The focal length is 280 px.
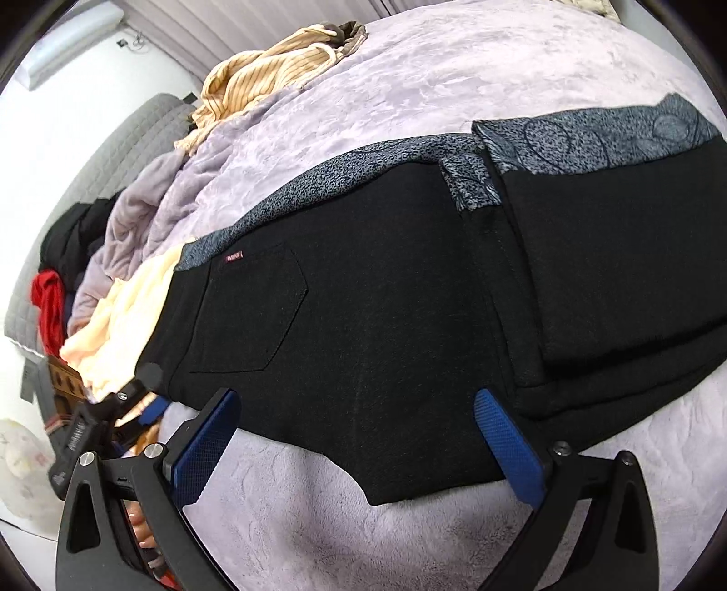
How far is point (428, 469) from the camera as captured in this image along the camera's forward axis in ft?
0.299

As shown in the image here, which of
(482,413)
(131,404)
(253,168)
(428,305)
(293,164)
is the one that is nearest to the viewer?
(482,413)

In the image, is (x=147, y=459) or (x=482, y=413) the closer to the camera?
(x=147, y=459)

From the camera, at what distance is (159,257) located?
0.415m

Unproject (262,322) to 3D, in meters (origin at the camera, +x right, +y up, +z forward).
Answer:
(-0.062, -0.008, 0.178)

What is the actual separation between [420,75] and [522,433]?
388mm

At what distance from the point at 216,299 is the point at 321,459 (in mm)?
160

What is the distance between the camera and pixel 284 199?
20.5 centimetres

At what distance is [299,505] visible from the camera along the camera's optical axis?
0.407ft

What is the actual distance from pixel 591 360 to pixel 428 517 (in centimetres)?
9.1

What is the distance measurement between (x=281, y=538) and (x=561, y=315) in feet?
0.577

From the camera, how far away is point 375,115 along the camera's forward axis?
26.6cm

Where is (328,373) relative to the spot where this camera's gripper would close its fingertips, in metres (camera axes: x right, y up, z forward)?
(-0.015, 0.005, 0.010)

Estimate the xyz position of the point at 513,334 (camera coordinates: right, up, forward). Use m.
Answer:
(0.062, -0.010, 0.098)

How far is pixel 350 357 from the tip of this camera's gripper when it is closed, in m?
0.016

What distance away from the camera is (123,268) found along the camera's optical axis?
51.7 cm

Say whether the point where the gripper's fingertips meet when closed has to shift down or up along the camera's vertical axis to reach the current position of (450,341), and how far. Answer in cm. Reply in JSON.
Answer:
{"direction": "up", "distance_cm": 2.4}

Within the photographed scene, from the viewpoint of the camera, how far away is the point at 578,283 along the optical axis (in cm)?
6.9

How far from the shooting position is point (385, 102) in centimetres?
26.7

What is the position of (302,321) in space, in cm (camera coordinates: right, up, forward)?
(-3.1, -0.6, 16.1)

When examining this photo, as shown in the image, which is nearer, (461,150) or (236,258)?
(461,150)

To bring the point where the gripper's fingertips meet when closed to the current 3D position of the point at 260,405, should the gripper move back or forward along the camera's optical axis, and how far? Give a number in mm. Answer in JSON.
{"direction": "forward", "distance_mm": 26}

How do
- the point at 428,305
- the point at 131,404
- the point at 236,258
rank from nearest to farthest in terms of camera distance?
the point at 428,305 < the point at 131,404 < the point at 236,258

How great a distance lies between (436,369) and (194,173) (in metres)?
0.657

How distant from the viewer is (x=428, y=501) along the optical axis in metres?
0.099

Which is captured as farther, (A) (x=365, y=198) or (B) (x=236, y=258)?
(B) (x=236, y=258)

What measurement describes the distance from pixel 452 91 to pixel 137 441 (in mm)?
506
